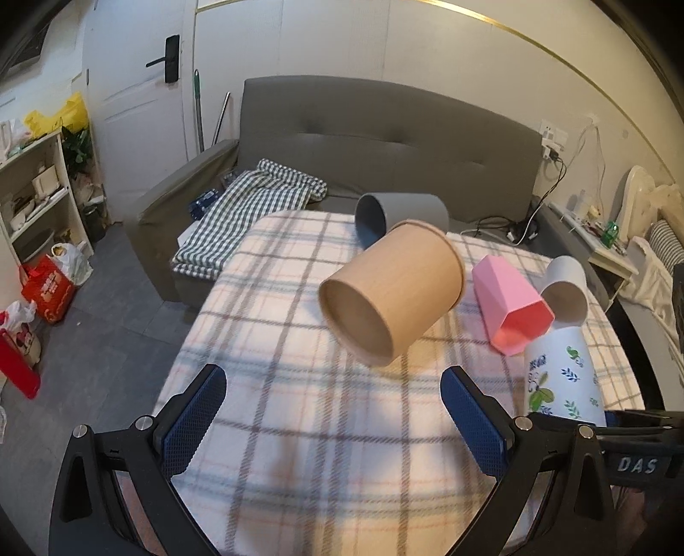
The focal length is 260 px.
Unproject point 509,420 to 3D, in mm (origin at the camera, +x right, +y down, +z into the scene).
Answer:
(58, 42, 64)

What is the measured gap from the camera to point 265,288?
24.6 cm

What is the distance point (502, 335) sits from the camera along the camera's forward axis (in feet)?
0.732

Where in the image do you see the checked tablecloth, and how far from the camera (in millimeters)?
(299,449), 144 millimeters

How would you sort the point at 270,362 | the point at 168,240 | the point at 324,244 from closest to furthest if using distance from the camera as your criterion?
1. the point at 270,362
2. the point at 324,244
3. the point at 168,240

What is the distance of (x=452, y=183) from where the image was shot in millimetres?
809

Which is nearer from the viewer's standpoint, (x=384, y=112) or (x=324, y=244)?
(x=324, y=244)

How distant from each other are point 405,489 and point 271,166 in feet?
3.101

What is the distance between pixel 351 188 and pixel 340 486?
2.947 feet

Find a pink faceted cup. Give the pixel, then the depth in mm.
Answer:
(511, 303), 182 mm

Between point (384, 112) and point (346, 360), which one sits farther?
point (384, 112)

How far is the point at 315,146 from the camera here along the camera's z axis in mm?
815

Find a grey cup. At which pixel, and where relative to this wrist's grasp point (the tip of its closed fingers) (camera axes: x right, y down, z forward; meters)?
(400,211), offset (0.071, -0.119, 0.130)

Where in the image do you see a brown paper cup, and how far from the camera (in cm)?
[393,297], 15.2 cm

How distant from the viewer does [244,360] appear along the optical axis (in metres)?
0.188

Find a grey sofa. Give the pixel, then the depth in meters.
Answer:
(385, 141), 0.772 meters

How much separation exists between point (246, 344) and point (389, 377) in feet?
0.374

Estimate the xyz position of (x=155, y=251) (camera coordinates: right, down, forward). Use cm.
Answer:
(-48.0, -11.1, 59.1)

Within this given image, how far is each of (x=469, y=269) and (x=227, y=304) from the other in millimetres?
285

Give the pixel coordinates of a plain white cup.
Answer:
(564, 291)

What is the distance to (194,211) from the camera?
2.312 feet

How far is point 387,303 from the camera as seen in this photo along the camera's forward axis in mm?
150

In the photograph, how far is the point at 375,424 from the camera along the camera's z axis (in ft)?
0.523
